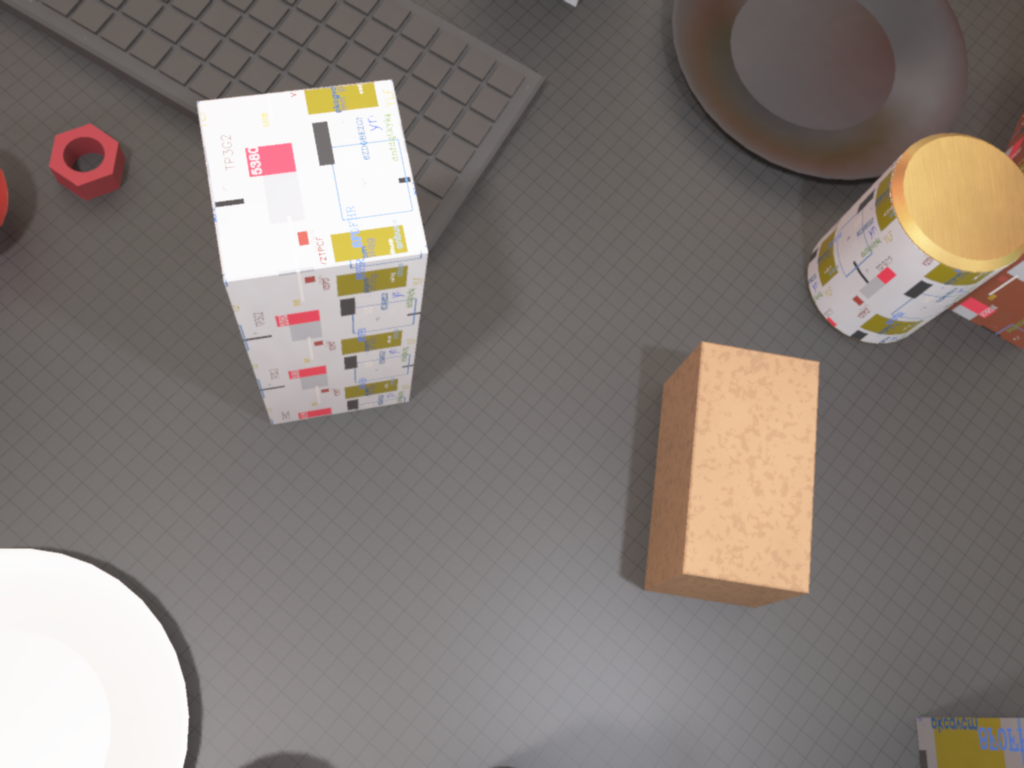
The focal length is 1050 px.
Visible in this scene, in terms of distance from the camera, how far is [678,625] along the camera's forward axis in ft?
1.755

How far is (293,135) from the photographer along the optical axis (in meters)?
0.379

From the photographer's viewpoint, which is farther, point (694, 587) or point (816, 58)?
point (816, 58)

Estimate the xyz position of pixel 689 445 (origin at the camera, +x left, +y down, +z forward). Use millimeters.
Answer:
(-84, 29, 497)

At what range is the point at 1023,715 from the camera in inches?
21.42

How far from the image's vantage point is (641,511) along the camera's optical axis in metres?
0.550

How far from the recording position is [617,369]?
572mm

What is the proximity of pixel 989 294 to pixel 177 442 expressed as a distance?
17.37 inches

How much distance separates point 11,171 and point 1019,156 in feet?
1.858

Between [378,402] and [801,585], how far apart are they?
22.5cm

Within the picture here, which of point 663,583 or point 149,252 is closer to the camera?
point 663,583

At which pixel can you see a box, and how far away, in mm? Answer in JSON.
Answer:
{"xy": [319, 243], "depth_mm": 368}

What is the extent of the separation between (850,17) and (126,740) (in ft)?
1.900

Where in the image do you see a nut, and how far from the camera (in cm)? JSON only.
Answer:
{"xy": [83, 145], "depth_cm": 56.1}

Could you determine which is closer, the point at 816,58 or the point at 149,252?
the point at 149,252

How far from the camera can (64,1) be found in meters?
0.576

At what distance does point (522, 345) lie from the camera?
56.9 cm

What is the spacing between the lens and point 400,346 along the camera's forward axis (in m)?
0.464

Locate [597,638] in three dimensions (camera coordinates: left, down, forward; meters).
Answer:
(-0.043, 0.128, 0.528)
